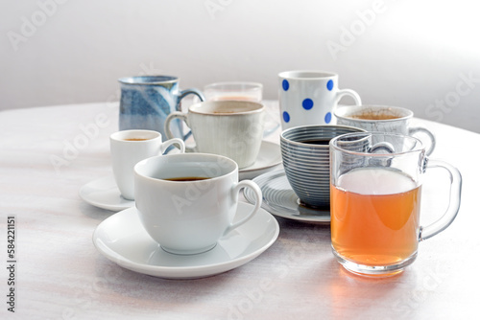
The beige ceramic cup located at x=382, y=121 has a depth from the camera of thirty-two inches.
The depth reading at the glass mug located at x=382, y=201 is twenty-six inches.
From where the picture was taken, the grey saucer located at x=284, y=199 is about thirty-two inches away.
